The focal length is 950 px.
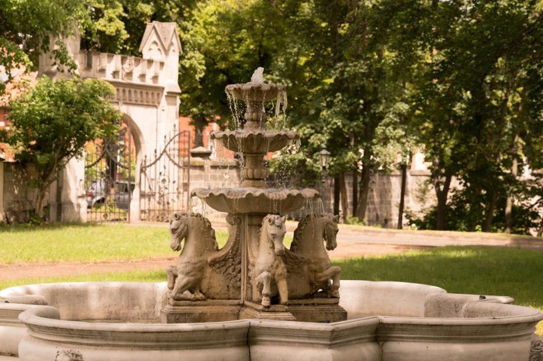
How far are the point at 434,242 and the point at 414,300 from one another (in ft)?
58.4

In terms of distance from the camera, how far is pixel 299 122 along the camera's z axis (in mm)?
33250

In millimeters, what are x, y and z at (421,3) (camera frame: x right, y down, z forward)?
(2855, -3382, 18066)

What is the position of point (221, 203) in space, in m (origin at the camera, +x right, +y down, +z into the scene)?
(-0.45, 0.21, 8.60)

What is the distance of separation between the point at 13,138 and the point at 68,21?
165 inches

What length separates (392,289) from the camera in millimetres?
10080

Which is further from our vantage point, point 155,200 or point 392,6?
point 155,200

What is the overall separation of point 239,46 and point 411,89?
10.8 metres

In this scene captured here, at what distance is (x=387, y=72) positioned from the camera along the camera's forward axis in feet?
104

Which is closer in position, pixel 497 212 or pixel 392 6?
pixel 392 6

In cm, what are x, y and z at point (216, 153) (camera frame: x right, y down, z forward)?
(-222, -108, 3817)

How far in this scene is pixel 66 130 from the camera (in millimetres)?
27206

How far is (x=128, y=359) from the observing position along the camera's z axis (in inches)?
264

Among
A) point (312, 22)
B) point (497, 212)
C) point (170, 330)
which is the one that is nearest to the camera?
point (170, 330)

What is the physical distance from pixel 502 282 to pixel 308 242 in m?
7.99

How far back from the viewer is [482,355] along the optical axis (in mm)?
7327

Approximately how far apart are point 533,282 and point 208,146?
25513 millimetres

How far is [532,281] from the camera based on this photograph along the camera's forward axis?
16.4 metres

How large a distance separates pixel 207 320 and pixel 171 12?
3228cm

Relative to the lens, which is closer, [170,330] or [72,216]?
[170,330]

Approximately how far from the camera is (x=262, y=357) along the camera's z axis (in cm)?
704

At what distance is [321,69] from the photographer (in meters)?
32.6

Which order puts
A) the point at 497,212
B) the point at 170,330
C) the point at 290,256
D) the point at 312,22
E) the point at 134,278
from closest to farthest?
the point at 170,330
the point at 290,256
the point at 134,278
the point at 312,22
the point at 497,212
